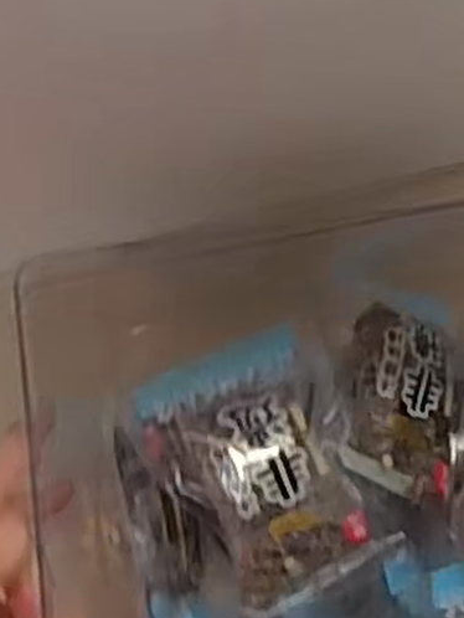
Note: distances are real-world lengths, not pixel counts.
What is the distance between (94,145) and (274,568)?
31.5 cm

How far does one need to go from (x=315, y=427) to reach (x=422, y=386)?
5.4 centimetres

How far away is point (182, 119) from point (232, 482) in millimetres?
269

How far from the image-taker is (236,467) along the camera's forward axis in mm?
398

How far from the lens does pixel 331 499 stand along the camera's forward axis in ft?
1.333

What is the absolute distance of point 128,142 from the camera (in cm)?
61.2

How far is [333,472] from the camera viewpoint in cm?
40.7

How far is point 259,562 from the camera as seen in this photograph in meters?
0.398

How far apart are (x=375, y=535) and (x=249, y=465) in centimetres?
7.4

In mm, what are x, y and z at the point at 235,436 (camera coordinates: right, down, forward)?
(1, 52, 403)

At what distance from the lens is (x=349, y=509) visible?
1.336 feet

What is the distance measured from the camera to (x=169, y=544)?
1.435 ft

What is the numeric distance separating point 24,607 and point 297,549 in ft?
0.354

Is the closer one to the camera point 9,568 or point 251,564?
point 9,568

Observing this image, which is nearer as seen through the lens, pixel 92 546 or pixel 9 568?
pixel 9 568

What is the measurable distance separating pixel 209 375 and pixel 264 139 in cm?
21.7

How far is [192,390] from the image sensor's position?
41.3 centimetres

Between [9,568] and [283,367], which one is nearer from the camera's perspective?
[9,568]

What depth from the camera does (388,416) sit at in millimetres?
425

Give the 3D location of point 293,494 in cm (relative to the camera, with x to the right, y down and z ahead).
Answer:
(2.5, 7.6, 40.2)

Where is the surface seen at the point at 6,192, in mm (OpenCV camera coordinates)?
(-139, -71, 637)
